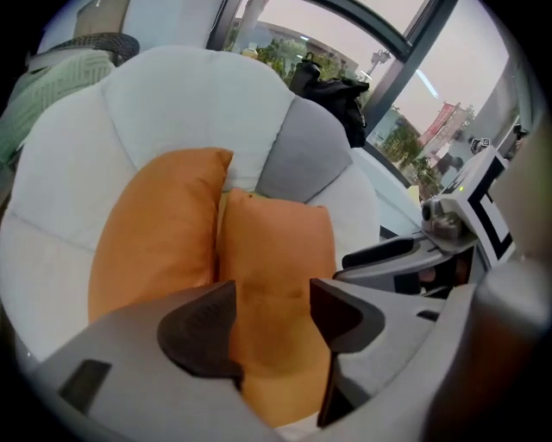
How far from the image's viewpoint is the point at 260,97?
0.24m

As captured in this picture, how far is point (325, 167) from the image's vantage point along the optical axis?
12.97 inches

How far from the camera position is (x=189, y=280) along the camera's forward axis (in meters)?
0.10

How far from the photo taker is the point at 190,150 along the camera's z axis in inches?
6.54

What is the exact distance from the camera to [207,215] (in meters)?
0.14

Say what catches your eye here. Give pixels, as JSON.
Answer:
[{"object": "black bag", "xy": [332, 86]}]

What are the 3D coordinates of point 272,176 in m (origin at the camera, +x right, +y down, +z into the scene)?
(-0.006, -0.116, 0.344)

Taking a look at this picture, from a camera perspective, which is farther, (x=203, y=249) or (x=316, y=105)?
(x=316, y=105)

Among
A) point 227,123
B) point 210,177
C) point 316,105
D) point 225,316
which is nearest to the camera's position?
point 225,316

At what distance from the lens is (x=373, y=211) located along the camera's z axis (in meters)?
0.31

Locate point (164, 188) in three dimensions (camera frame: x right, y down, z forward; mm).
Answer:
(-123, -34, 118)

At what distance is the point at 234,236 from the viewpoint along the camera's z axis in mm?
146

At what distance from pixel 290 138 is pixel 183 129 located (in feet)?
0.82

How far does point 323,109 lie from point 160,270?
1.561ft

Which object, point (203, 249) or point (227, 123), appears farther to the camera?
point (227, 123)

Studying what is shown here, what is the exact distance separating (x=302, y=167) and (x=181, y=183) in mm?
284

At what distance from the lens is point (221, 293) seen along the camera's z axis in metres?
0.07

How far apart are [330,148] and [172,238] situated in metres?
0.39
